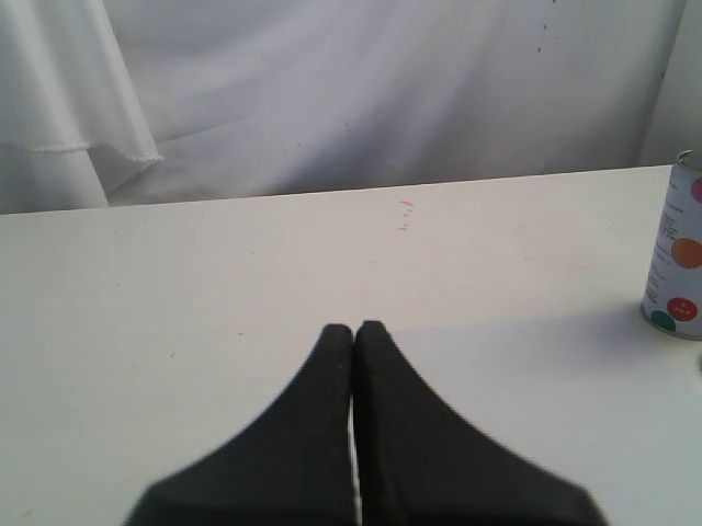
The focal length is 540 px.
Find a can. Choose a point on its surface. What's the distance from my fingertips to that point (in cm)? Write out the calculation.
Where the fingertips would meet: pixel (356, 382), depth ≈ 12.0 cm
Can: pixel (671, 304), depth ≈ 41.4 cm
Forward = object depth - fingertip depth = 41.4 - 12.0 = 29.4 cm
Right of the fingertips ≈ 24.3 cm
Down from the fingertips ≈ 1.8 cm
Total distance = √(forward² + right² + down²) = √(29.4² + 24.3² + 1.8²) = 38.2 cm
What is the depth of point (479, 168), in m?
0.873
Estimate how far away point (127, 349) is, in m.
0.448
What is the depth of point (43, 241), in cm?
63.4
